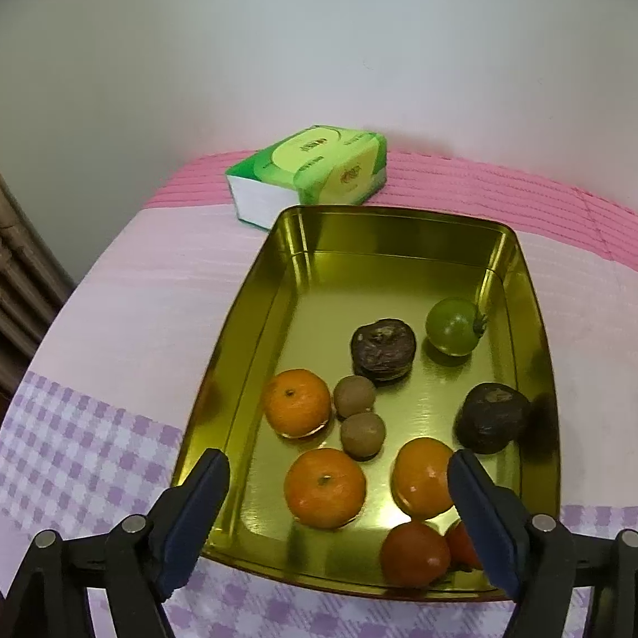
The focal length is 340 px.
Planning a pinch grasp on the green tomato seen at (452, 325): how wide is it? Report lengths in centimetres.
3.5 centimetres
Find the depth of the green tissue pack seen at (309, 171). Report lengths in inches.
9.7 inches
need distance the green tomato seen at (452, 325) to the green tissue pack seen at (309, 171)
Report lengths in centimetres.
16.9 centimetres
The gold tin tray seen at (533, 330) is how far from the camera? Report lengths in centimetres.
17.6 centimetres
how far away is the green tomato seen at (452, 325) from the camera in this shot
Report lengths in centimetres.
19.6 centimetres
